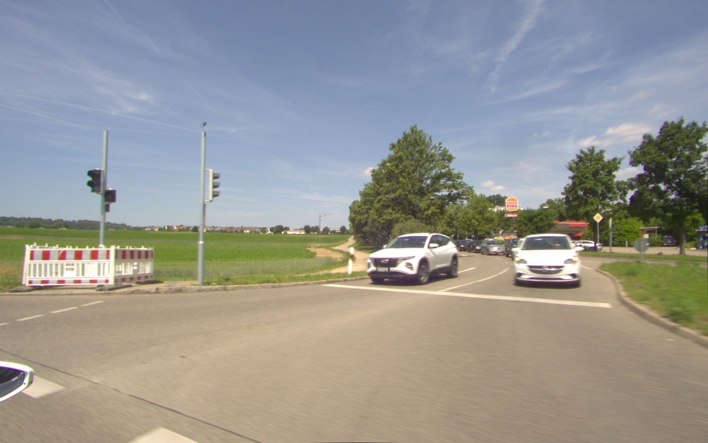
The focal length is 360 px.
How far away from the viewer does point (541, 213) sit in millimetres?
53503

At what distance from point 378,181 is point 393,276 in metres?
21.6

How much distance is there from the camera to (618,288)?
9720 millimetres

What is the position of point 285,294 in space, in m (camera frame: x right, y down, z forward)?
(-1.83, 1.67, 9.57)

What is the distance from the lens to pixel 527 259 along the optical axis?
10.2 meters

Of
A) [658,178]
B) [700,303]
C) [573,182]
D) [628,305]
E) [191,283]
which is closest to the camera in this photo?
[700,303]

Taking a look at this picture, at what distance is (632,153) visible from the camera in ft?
109

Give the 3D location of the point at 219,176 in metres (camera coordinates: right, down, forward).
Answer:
(-3.95, -1.46, 10.63)

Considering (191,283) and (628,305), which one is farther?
(191,283)

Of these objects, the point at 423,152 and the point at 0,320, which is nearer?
the point at 0,320

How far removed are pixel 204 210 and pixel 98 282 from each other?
317 centimetres

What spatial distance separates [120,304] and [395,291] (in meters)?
6.53

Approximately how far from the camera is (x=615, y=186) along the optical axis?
39.1 meters

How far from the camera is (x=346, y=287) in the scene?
11.0 m

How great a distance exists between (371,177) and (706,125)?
1100 inches

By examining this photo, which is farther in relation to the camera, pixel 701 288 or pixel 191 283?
pixel 191 283

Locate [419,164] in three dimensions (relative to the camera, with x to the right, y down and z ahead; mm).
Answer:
(5531, -5262, 31042)

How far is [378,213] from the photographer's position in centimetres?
2960

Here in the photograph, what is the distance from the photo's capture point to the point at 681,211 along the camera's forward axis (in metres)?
30.6

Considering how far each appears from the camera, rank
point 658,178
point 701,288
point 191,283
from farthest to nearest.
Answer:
1. point 658,178
2. point 191,283
3. point 701,288

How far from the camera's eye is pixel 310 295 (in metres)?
9.31

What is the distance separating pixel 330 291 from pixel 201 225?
4086mm

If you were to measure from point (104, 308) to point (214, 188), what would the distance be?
4.25 meters
